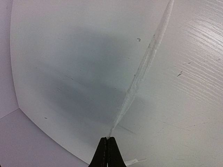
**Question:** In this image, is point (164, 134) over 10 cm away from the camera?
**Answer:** Yes

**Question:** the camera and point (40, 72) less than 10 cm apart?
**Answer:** No

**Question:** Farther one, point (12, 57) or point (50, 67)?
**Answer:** Point (12, 57), it's more distant.

